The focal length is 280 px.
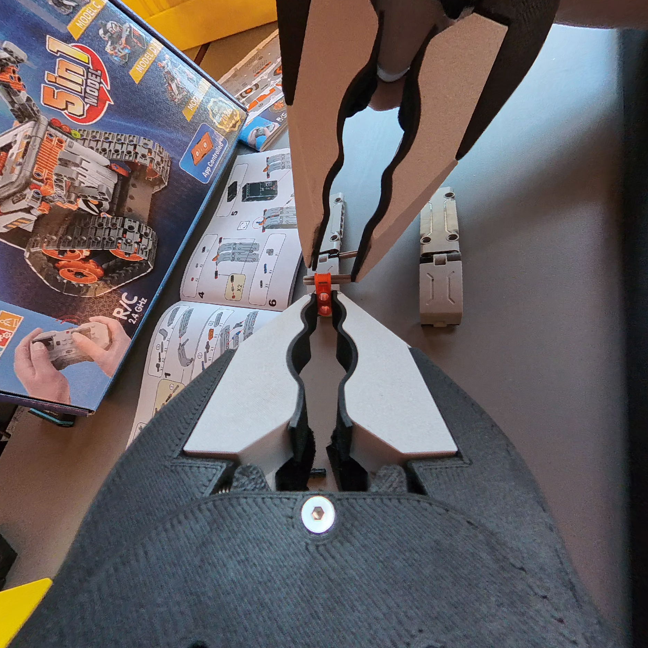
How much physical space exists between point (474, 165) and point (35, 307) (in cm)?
34.9

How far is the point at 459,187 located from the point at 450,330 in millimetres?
116

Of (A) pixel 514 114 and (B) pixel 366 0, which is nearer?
(B) pixel 366 0

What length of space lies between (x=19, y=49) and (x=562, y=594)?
38.3cm

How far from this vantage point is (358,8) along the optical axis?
9.3 cm

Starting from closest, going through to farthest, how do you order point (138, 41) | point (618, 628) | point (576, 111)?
point (618, 628), point (576, 111), point (138, 41)

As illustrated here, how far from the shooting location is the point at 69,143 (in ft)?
0.701

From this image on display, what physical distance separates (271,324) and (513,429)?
148mm

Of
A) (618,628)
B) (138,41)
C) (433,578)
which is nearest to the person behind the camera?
(433,578)

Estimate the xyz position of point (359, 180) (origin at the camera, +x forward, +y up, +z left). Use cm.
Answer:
(25.1, 13.1, -3.3)

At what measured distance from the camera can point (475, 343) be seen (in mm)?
176

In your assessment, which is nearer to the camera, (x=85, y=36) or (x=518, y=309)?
(x=518, y=309)

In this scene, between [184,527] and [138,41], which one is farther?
[138,41]

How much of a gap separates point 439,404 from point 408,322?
0.411 feet

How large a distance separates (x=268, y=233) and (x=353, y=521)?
24.9cm

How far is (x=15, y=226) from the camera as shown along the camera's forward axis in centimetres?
20.0

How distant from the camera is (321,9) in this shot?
94mm

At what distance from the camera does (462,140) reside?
0.346ft

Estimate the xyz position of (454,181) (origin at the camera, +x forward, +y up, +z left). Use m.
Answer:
(0.217, 0.113, -0.104)

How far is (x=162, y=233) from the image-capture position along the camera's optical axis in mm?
247

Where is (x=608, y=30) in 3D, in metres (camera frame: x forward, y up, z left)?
(0.211, 0.229, -0.222)

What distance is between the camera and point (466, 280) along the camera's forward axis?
7.49 inches

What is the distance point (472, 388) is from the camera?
0.169 metres
